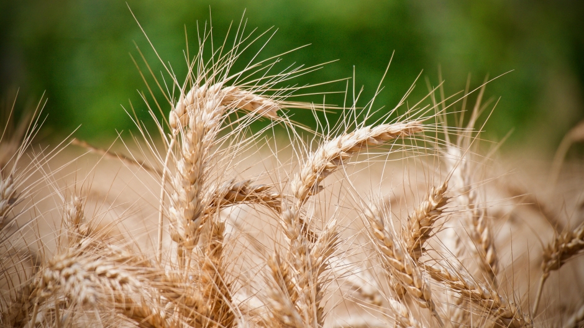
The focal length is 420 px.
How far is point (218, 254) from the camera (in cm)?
22.9
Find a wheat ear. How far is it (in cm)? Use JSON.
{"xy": [336, 158], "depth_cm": 22.5}
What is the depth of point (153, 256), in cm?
21.8
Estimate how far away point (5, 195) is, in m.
0.230
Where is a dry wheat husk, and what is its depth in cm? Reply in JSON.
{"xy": [424, 220], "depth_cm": 23.3}
